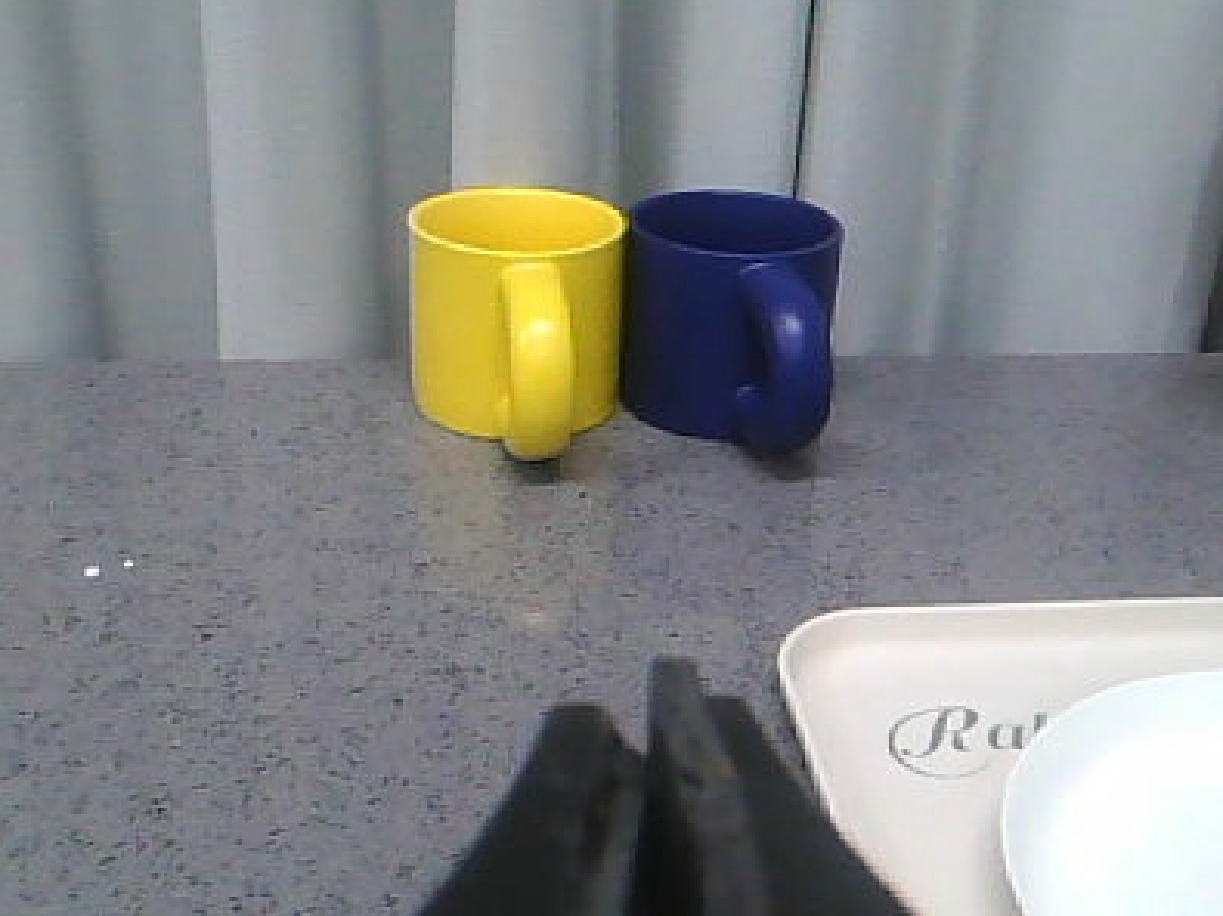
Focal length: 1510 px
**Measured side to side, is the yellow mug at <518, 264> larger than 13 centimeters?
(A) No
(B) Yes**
A

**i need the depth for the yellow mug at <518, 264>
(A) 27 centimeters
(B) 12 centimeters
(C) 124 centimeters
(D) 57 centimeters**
D

